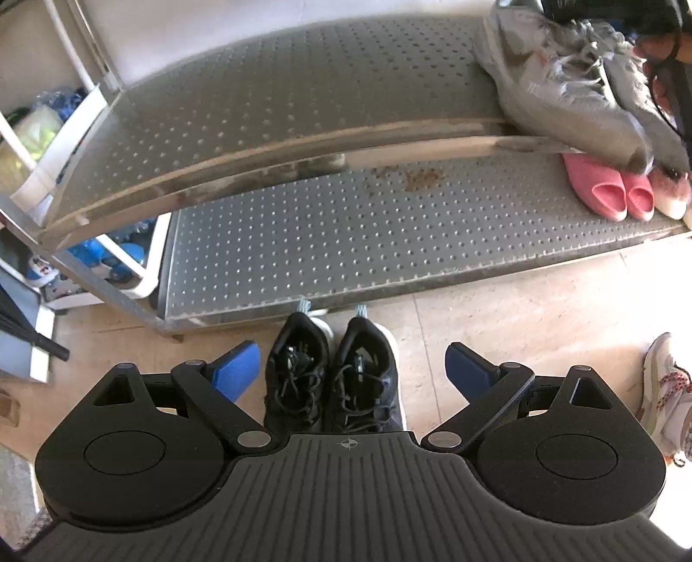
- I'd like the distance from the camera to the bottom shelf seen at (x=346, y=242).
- Approximately 48.8 cm.
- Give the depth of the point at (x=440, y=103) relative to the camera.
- About 22.8 cm.
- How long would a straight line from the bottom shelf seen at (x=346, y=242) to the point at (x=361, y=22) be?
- ~32.7 cm
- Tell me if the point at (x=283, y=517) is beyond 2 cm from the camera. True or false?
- True.
